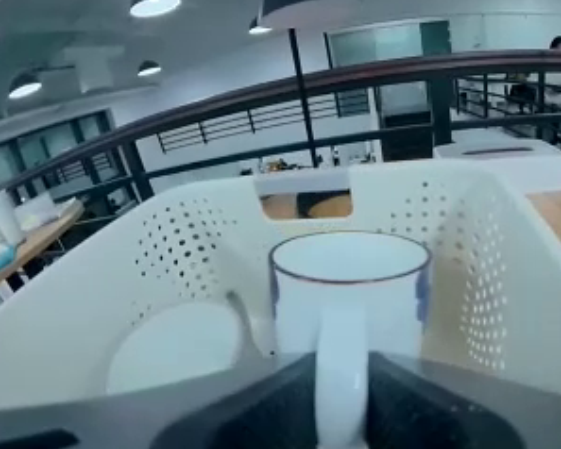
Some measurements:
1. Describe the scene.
A gripper is at the handle of a white mug with a dark rim, in front of a white basket with small holes in its sides. A round white item is also in the basket. Behind it are dark railings, pale walls and hanging lamps in a large indoor space.
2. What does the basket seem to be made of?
White plastic
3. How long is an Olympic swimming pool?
An Olympic swimming pool is 50 metres long.
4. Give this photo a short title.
Mug Over a Basket
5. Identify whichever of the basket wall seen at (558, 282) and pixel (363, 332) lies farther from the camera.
Pixel (363, 332)
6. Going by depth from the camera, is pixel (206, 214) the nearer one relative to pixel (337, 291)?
No
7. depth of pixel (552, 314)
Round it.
6 centimeters
